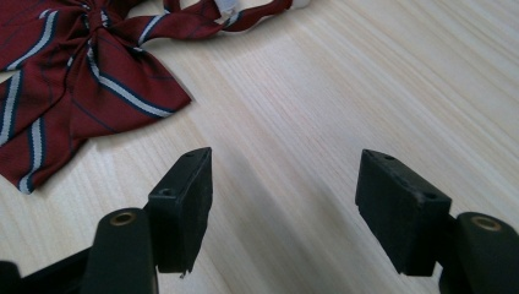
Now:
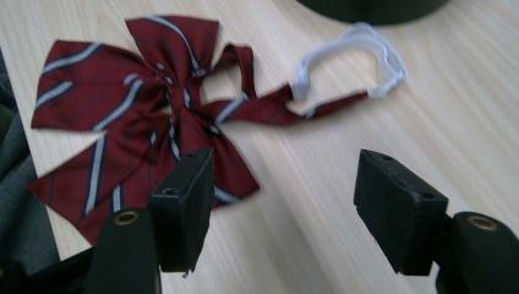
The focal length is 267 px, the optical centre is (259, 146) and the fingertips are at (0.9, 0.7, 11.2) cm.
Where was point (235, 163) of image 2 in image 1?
[164, 80]
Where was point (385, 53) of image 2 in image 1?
out of view
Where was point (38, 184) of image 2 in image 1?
out of view
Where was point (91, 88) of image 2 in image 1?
[5, 30]
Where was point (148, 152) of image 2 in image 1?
[66, 77]
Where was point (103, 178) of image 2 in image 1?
[19, 112]
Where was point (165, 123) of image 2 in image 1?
[83, 46]
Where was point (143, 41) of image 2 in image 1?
out of view
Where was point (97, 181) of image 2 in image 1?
[11, 116]
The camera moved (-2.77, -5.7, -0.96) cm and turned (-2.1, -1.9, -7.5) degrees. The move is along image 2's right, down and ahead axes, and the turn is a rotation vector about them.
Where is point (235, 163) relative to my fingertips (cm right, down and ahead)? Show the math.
In image 1: (164, 80)
Lens distortion: small
With the camera's turn undone = (164, 80) rotated by (2.1, 1.9, 7.5) degrees = (183, 59)
Parallax in y = 59 - 163 = -104 px
Pixels from centre = 59 - 146 = -87 px
Depth = (focal length * move down - pixels from centre * move ahead) / parallax = (267 * (-5.7) - (-87) * (-0.96)) / (-104) = (-1521.9 - 83.52) / (-104) = -1605.42 / (-104) = 15.4 cm
Right of the camera = (x - centre x) * depth / focal length = (235 - 259) * 15.4 / 267 = -1.4 cm
Down from the camera = (y - centre y) * depth / focal length = (163 - 146) * 15.4 / 267 = 1.0 cm
Offset = (right, down, depth) - fingertips = (-1.4, 1.0, 15.4) - (0.9, 0.7, 11.2) = (-2.3, 0.3, 4.2) cm
Would the fingertips close on that exact spot? no
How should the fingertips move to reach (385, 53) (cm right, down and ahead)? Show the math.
In image 1: out of view, so can't triangulate
Depth by eye ~ 17.7 cm
Right of the camera = (x - centre x) * depth / focal length = (385 - 259) * 17.7 / 267 = 8.4 cm
Down from the camera = (y - centre y) * depth / focal length = (53 - 146) * 17.7 / 267 = -6.2 cm
Offset = (right, down, depth) - fingertips = (8.4, -6.2, 17.7) - (0.9, 0.7, 11.2) = (7.5, -6.9, 6.5) cm
Would the fingertips close on that exact spot? no
